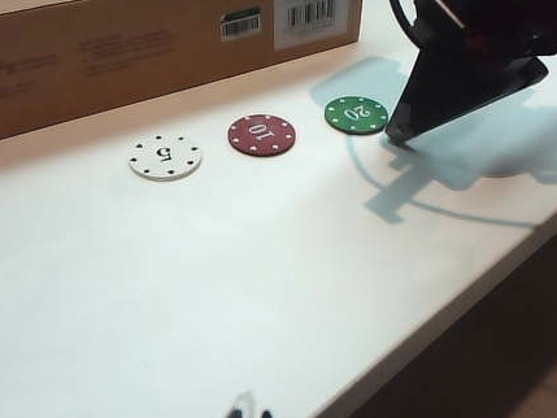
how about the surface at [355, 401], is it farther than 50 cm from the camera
Nope
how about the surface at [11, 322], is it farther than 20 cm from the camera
Yep
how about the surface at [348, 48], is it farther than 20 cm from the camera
Yep
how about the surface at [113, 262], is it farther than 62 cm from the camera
Nope
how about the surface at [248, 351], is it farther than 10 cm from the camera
Yep
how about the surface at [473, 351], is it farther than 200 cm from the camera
Nope
